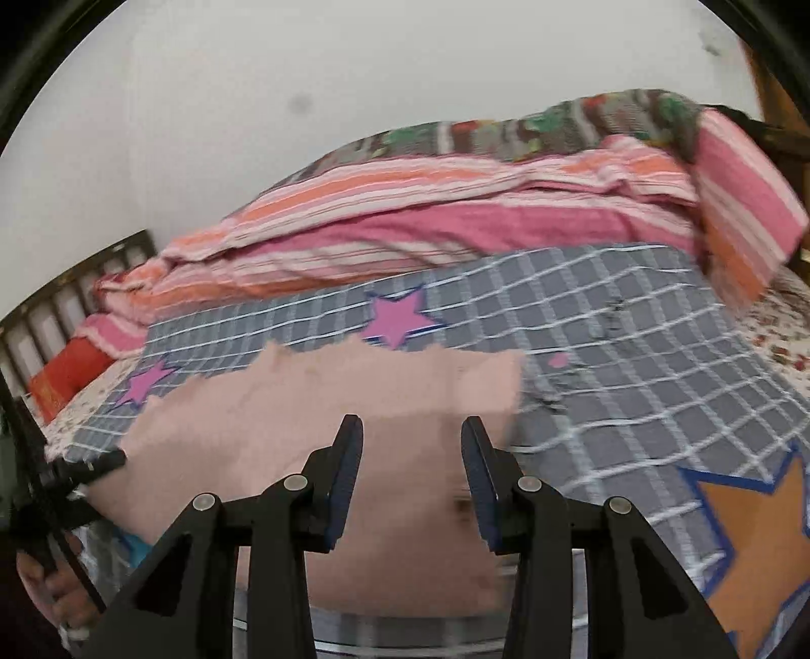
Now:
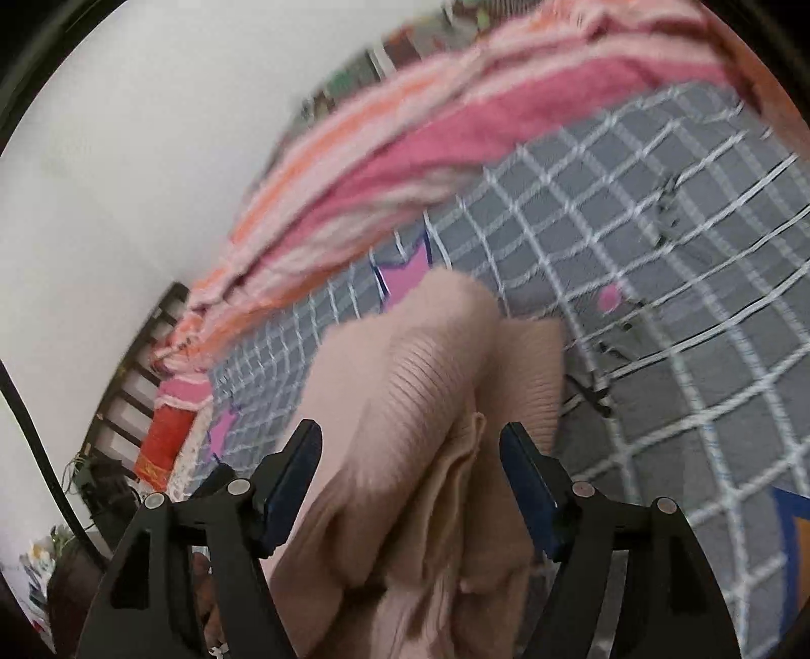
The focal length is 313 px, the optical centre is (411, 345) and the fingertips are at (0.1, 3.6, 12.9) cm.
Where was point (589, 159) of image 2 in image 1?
[567, 274]
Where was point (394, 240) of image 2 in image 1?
[396, 279]
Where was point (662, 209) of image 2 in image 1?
[609, 318]
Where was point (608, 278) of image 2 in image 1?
[560, 348]
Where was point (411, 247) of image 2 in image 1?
[410, 289]
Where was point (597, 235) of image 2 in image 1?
[558, 323]
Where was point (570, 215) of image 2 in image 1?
[543, 305]
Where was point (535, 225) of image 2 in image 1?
[516, 304]
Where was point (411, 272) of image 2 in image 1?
[402, 307]
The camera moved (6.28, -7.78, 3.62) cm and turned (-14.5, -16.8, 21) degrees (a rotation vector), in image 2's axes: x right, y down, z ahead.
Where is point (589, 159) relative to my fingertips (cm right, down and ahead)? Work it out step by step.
Same point in image 1: (567, 274)
Lens distortion: too large to triangulate
Estimated depth ≈ 19.2 cm
Right of the camera ≈ 14.6 cm
Down from the camera ≈ -15.2 cm
Offset = (right, down, depth) - fingertips = (14.6, -15.2, 19.2) - (0.1, 3.6, 12.9) = (14.5, -18.8, 6.3) cm
Between the fingers? no
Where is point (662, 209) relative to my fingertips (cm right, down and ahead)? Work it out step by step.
Same point in image 1: (609, 318)
Lens distortion: too large to triangulate
Estimated depth ≈ 15.1 cm
Right of the camera ≈ 17.7 cm
Down from the camera ≈ -9.6 cm
Offset = (right, down, depth) - fingertips = (17.7, -9.6, 15.1) - (0.1, 3.6, 12.9) = (17.6, -13.2, 2.2) cm
Between the fingers? no
